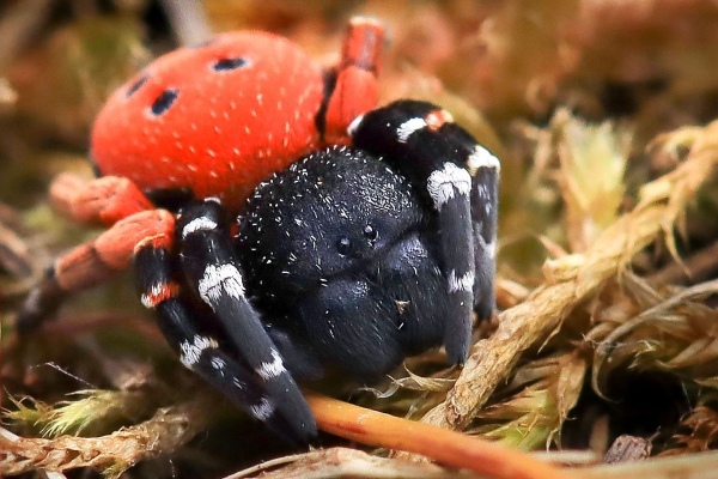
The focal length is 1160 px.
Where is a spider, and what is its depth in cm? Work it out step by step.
Location: (283, 219)
Endpoints: (60, 176), (491, 259)
Apparent size = √((491 - 60)² + (259 - 176)²) = 439 px
True size ≈ 1.0 cm
Distance from the camera = focal length × true size / apparent size = 1160 × 1.0 / 439 = 2.6 cm
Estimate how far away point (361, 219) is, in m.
0.03
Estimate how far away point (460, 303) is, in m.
0.03
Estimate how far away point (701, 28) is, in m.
0.04
